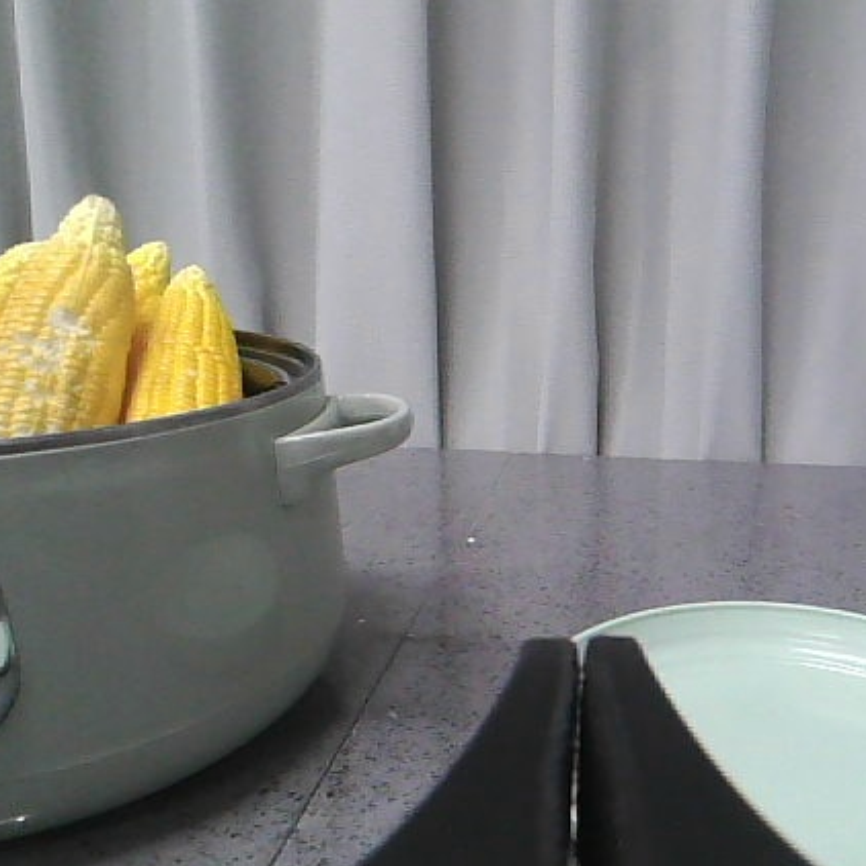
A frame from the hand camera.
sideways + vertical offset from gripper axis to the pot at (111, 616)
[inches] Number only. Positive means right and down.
[-5.4, 3.2]

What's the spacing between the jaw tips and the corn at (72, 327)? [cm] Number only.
33.0

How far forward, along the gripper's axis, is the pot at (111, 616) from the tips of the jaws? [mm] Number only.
166

